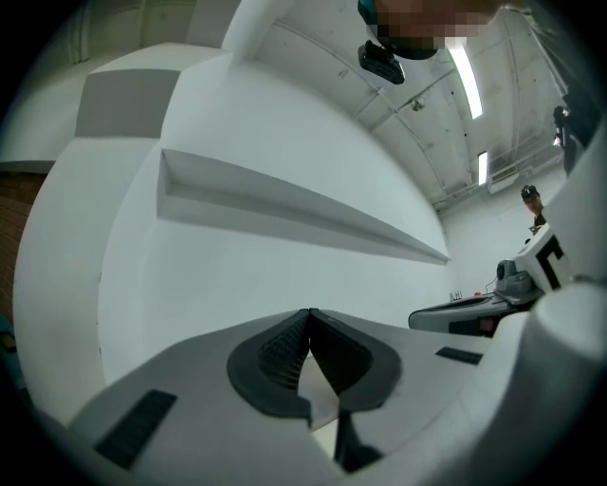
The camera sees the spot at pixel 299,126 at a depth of 61 centimeters.
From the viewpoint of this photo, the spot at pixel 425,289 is 137 centimeters away.
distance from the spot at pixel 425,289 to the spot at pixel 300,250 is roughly 170 centimeters
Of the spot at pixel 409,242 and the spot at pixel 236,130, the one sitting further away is the spot at pixel 409,242.
